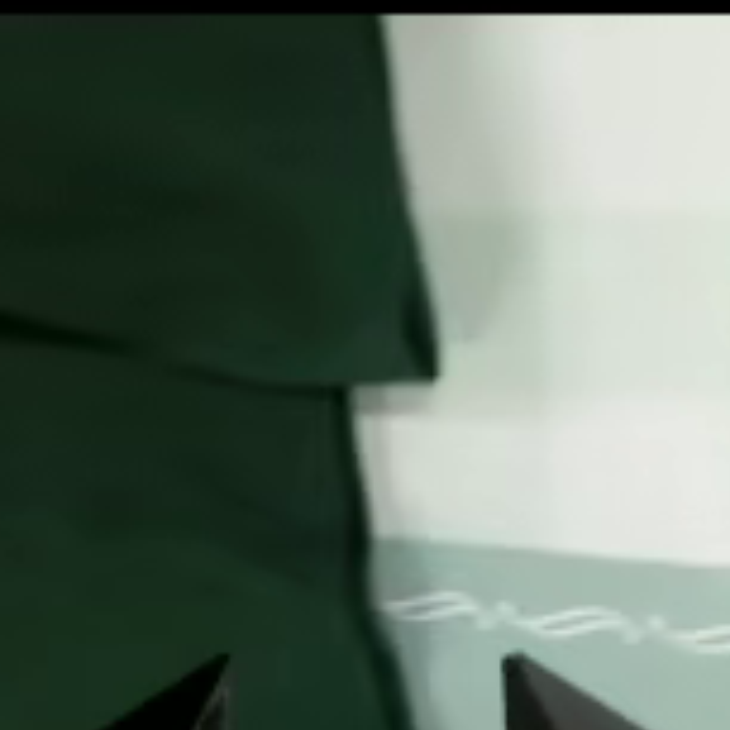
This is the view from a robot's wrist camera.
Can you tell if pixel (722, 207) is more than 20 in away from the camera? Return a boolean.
false
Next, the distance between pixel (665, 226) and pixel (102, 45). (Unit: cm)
12.8 cm
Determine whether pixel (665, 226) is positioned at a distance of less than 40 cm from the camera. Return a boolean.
true
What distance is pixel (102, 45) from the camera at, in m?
0.250 m
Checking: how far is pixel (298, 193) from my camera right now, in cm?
24.7 cm
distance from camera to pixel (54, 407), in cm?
29.3 cm
